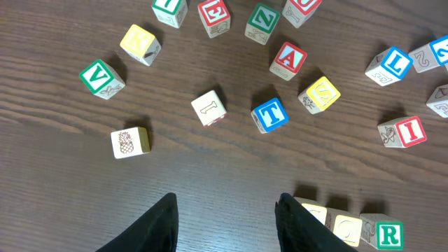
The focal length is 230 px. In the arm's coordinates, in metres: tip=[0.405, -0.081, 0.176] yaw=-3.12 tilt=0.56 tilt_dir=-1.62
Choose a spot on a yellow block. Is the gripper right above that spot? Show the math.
Yellow block: at (137, 40)
Going straight down, the gripper lands at: (217, 169)
Error right in the image ≈ -0.093 m
Error up in the image ≈ 0.146 m
Image right, in the arm's axes = (cos(yaw), sin(yaw)) = (cos(-3.12), sin(-3.12)) = (-1.000, -0.022)
Image up, in the arm's axes = (-sin(yaw), cos(yaw)) = (0.022, -1.000)
Move = error right × image right + error up × image up = -0.093 × (-1.000, -0.022) + 0.146 × (0.022, -1.000) = (0.096, -0.144) m
New position = tip + move = (0.405, -0.081) + (0.096, -0.144) = (0.501, -0.225) m
Distance to move = √(0.096² + (-0.144)²) = 0.173 m
Lined up (within 0.02 m)? 0.173 ≥ 0.02, so no
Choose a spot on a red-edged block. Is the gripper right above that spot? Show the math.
Red-edged block: at (409, 128)
Going straight down, the gripper lands at: (217, 169)
Error right in the image ≈ 0.217 m
Error up in the image ≈ 0.050 m
Image right, in the arm's axes = (cos(yaw), sin(yaw)) = (cos(-3.12), sin(-3.12)) = (-1.000, -0.022)
Image up, in the arm's axes = (-sin(yaw), cos(yaw)) = (0.022, -1.000)
Move = error right × image right + error up × image up = 0.217 × (-1.000, -0.022) + 0.050 × (0.022, -1.000) = (-0.216, -0.055) m
New position = tip + move = (0.405, -0.081) + (-0.216, -0.055) = (0.189, -0.136) m
Distance to move = √((-0.216)² + (-0.055)²) = 0.223 m
Lined up (within 0.02 m)? 0.223 ≥ 0.02, so no
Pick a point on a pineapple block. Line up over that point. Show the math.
Pineapple block: at (129, 138)
Going straight down, the gripper lands at: (217, 169)
Error right in the image ≈ -0.096 m
Error up in the image ≈ 0.035 m
Image right, in the arm's axes = (cos(yaw), sin(yaw)) = (cos(-3.12), sin(-3.12)) = (-1.000, -0.022)
Image up, in the arm's axes = (-sin(yaw), cos(yaw)) = (0.022, -1.000)
Move = error right × image right + error up × image up = -0.096 × (-1.000, -0.022) + 0.035 × (0.022, -1.000) = (0.097, -0.033) m
New position = tip + move = (0.405, -0.081) + (0.097, -0.033) = (0.502, -0.114) m
Distance to move = √(0.097² + (-0.033)²) = 0.102 m
Lined up already (within 0.02 m)? 0.102 ≥ 0.02, so no
